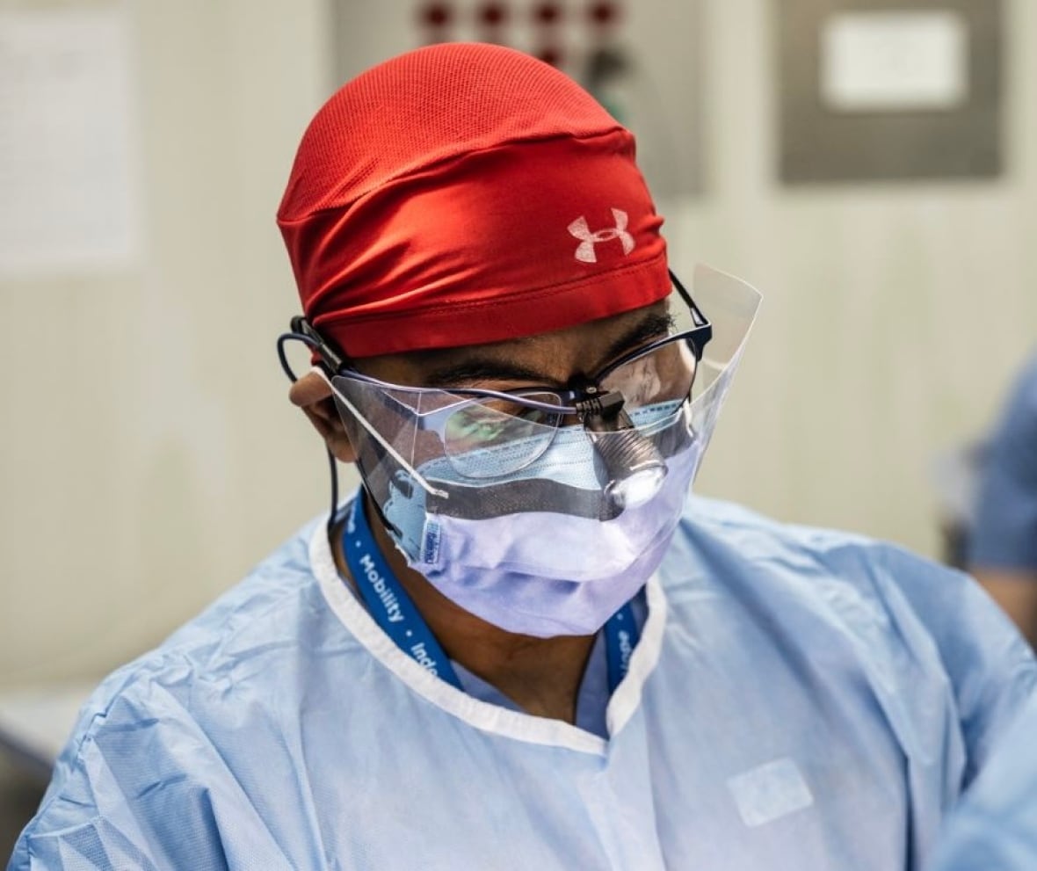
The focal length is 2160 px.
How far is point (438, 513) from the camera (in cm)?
102.8
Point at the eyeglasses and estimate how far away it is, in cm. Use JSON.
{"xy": [531, 410], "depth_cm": 101.4}
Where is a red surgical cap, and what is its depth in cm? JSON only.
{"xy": [467, 206], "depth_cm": 101.1}
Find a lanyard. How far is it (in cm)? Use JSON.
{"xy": [416, 628], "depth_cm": 107.9}
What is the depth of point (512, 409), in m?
1.014
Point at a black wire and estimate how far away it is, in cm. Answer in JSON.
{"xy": [295, 379], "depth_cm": 108.0}
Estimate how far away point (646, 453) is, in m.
1.026
